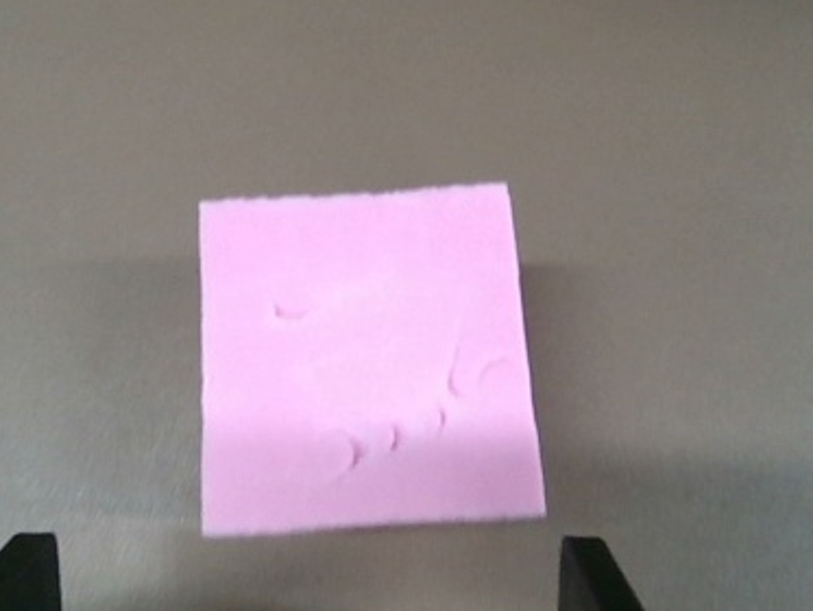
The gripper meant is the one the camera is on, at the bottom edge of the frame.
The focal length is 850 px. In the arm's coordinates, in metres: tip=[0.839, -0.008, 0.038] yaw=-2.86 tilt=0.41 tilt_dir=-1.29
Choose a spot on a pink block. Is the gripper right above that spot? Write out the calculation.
Pink block: pixel (362, 321)
Where the gripper would land: (319, 577)
Error right in the picture ~ 0.012 m
Error up in the picture ~ 0.048 m
Picture right, in the arm's axes = (cos(yaw), sin(yaw)) = (cos(-2.86), sin(-2.86)) = (-0.961, -0.278)
Picture up, in the arm's axes = (-sin(yaw), cos(yaw)) = (0.278, -0.961)
Move = error right * picture right + error up * picture up = 0.012 * (-0.961, -0.278) + 0.048 * (0.278, -0.961) = (0.002, -0.049) m
Goal = tip + move = (0.839, -0.008) + (0.002, -0.049) = (0.841, -0.057) m
Length of the move = sqrt(0.002**2 + (-0.049)**2) = 0.049 m
Lined up (within 0.02 m)? 0.049 >= 0.02, so no
